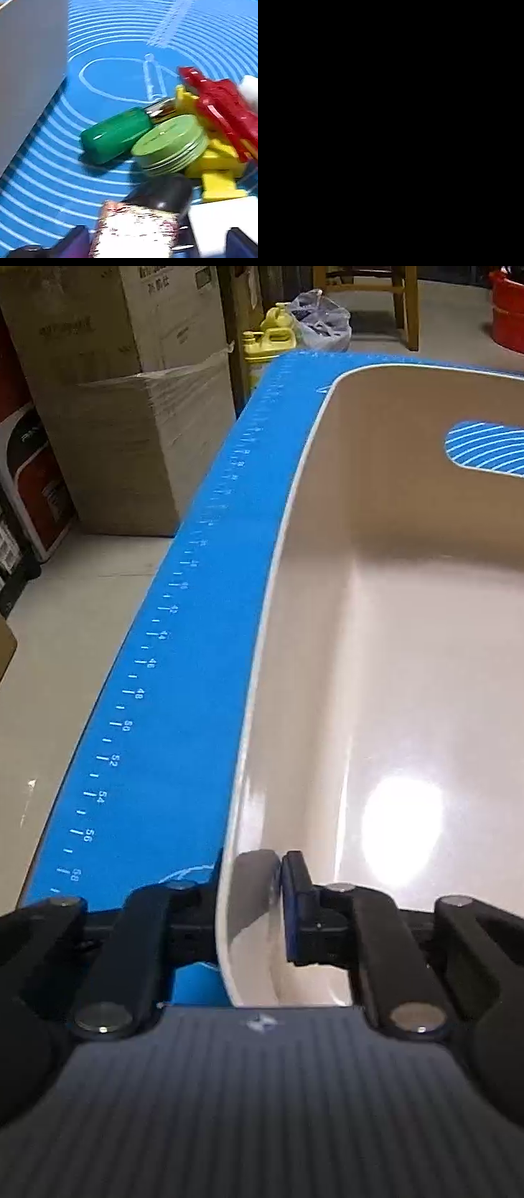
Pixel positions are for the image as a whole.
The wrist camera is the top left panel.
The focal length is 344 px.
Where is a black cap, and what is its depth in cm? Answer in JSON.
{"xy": [165, 193], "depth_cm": 19.7}
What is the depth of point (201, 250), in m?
0.188
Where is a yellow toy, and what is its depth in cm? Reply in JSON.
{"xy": [218, 164], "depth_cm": 23.7}
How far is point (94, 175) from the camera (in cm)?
24.4
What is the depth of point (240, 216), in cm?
20.2
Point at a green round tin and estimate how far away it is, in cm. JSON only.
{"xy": [170, 143], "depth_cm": 22.0}
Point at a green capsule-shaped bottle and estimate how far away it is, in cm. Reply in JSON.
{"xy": [117, 134], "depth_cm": 24.1}
